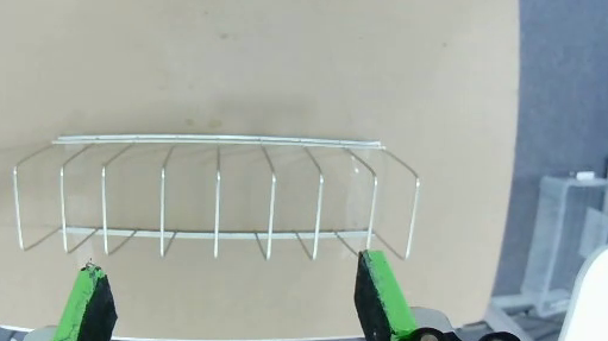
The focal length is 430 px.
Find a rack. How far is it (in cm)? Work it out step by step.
Location: (306, 157)
Opposite edges: (214, 257), (217, 136)
Size in the image = sqrt((217 - 214)^2 + (257 - 136)^2) = 121 px
True size ≈ 11.0 cm
Depth = focal length * true size / size in the image = 430 * 11.0 / 121 = 39.1 cm
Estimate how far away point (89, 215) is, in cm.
39.4
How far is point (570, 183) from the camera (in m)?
1.291
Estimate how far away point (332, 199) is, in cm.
39.7
